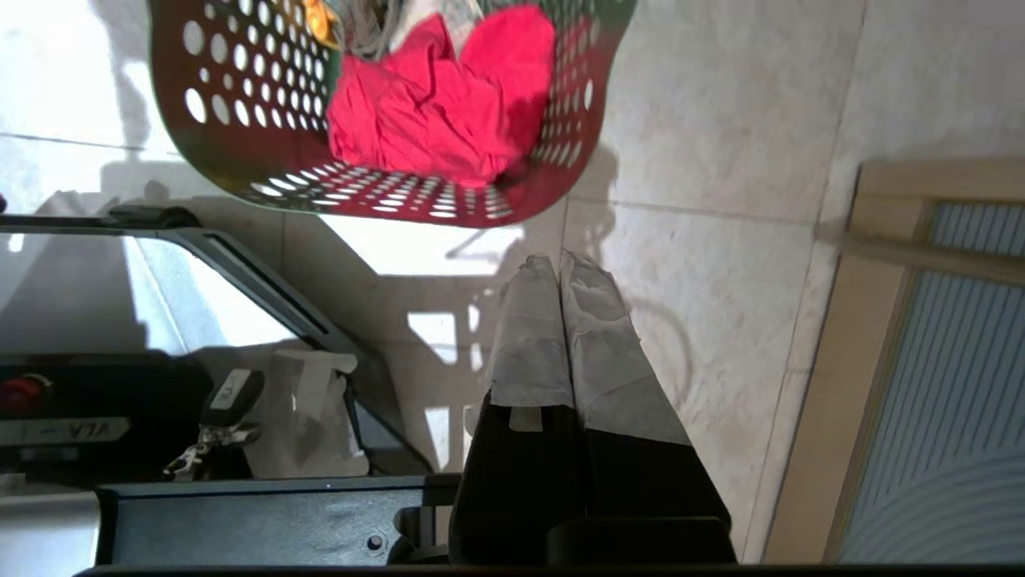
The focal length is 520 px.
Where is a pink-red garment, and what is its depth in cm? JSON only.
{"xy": [436, 114], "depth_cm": 45.6}
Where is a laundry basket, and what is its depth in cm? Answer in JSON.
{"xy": [243, 69], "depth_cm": 38.7}
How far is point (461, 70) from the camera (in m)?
0.475
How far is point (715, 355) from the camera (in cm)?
70.8
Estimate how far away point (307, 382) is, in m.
0.383
